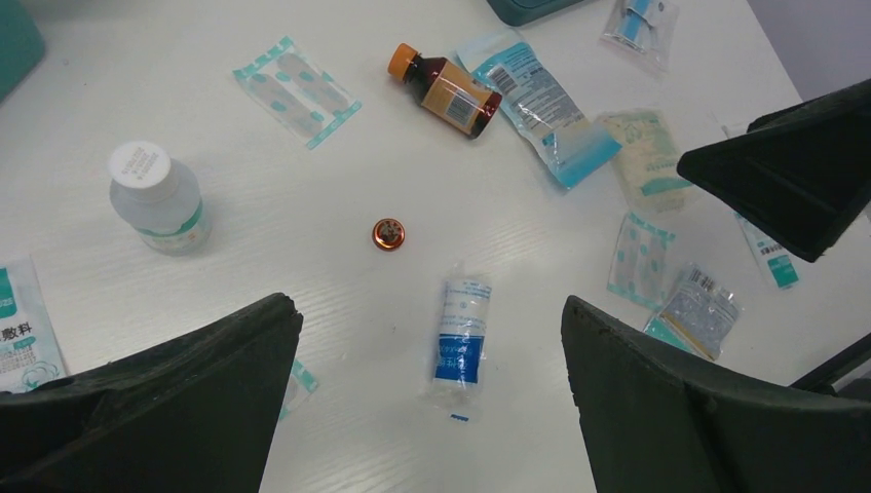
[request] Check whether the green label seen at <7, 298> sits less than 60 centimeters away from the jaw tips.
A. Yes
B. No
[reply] A.
